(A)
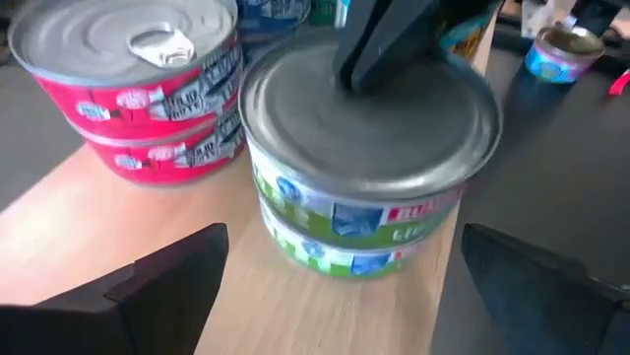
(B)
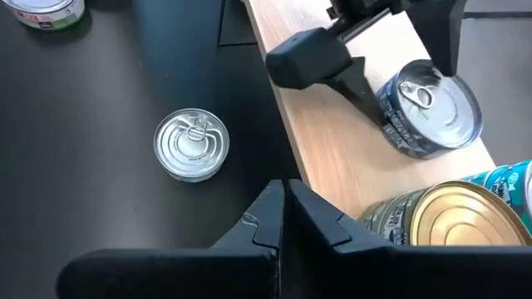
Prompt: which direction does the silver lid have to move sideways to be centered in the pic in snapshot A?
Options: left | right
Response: right

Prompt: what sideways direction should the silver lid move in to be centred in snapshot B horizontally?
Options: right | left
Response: left

